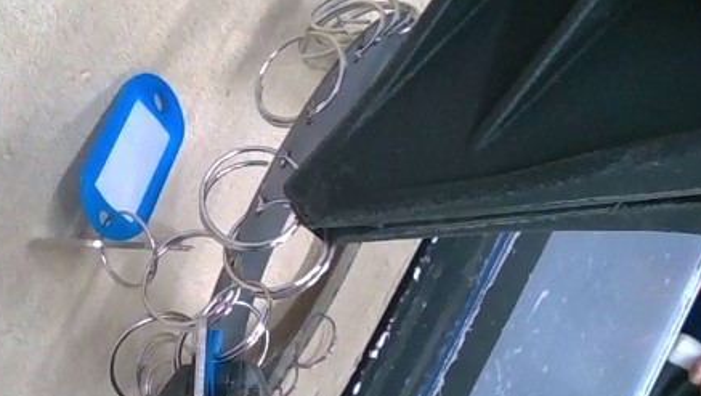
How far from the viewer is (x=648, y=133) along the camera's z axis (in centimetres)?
12.2

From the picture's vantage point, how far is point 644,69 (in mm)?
126

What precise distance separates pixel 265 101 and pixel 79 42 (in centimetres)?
6.7

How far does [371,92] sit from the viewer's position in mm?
138

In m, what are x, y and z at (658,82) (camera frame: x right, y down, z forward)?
(0.051, -0.019, 0.124)

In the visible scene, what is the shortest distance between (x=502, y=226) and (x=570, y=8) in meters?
0.041

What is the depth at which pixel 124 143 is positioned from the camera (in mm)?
171

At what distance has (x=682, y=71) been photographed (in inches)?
4.87

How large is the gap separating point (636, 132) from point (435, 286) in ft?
0.712

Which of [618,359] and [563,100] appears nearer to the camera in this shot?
[563,100]

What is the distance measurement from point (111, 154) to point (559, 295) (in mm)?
357

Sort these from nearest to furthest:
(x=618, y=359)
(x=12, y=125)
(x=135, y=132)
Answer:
(x=12, y=125) → (x=135, y=132) → (x=618, y=359)

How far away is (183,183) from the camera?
19.8 centimetres

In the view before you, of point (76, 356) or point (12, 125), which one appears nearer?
point (12, 125)

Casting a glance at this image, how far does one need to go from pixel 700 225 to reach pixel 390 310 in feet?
0.621

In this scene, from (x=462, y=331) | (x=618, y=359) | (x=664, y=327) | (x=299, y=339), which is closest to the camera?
(x=299, y=339)

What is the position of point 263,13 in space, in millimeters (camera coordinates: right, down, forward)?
(-26, -54, 206)

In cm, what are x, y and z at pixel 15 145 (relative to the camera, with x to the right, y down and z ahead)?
(-7.9, -1.3, 15.4)

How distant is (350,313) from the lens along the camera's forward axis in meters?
0.288

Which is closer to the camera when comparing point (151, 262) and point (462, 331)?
point (151, 262)

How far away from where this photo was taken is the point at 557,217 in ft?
0.433

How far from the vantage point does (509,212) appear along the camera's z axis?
13.2 centimetres

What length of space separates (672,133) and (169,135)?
12.0cm
